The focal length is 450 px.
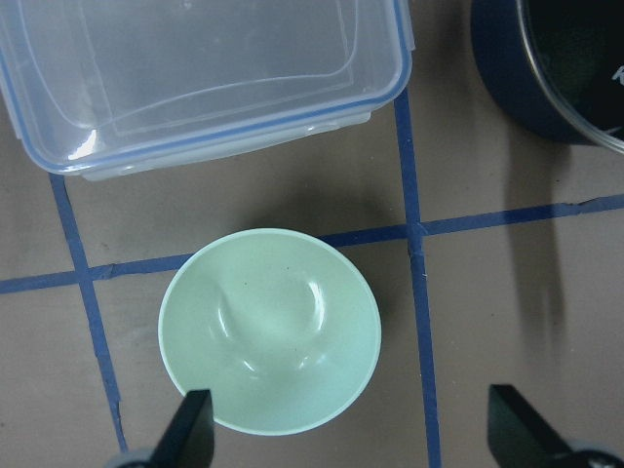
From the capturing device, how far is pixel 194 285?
0.964 feet

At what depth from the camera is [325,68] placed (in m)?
0.293

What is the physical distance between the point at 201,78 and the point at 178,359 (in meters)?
0.181

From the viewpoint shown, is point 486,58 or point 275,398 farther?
point 275,398

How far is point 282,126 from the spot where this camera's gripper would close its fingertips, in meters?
0.132

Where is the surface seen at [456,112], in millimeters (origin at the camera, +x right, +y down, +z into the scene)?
(95, -81, 301)

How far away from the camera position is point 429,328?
1.096 feet

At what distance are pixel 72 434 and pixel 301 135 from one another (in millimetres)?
301

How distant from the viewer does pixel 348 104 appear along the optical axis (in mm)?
223

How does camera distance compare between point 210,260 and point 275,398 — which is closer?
point 210,260

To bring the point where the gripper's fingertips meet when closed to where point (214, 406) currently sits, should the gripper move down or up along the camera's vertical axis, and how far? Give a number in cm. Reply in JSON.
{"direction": "down", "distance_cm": 5.4}

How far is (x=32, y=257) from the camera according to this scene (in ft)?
1.061

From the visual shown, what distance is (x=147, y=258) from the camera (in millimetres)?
324

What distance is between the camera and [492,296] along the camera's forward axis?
32.9 cm

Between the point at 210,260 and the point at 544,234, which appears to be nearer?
the point at 210,260

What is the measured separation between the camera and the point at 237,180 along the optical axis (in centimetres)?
31.1

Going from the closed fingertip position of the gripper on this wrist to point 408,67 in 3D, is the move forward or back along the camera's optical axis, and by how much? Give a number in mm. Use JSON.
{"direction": "forward", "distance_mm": 61}

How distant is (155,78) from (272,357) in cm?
20.7

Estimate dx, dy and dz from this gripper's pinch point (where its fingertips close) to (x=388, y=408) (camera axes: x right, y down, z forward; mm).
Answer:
(45, 76, 189)

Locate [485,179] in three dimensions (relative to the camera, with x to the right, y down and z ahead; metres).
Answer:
(0.117, -0.037, 0.310)

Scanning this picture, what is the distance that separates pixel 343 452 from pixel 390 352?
0.304ft

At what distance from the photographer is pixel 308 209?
12.42 inches

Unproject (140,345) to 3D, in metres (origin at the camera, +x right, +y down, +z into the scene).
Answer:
(-0.129, 0.083, 0.338)

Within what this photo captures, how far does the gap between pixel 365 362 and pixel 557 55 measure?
0.762ft

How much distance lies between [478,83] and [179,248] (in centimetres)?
23.1
